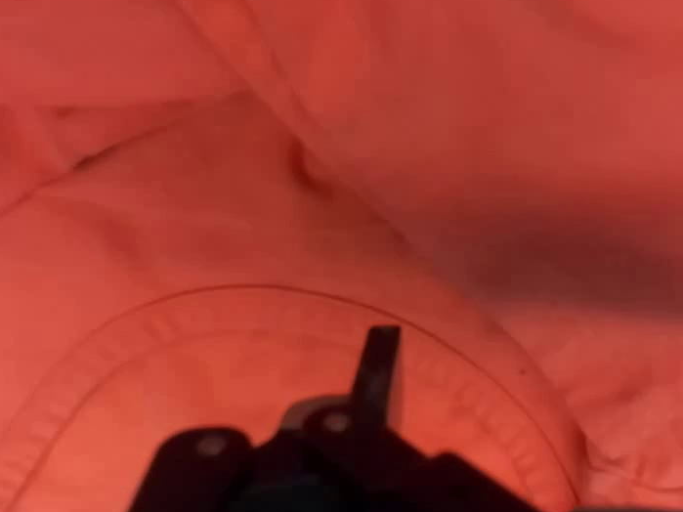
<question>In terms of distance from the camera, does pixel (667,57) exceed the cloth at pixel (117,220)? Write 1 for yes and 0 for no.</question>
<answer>0</answer>
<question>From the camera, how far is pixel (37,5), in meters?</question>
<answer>0.173 meters</answer>
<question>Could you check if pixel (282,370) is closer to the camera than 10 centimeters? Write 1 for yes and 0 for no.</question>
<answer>0</answer>
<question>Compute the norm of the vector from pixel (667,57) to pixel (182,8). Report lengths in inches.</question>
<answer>4.4 inches</answer>
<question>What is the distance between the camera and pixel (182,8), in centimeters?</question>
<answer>17.1 centimeters</answer>
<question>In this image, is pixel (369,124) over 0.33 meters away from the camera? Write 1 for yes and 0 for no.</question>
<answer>0</answer>
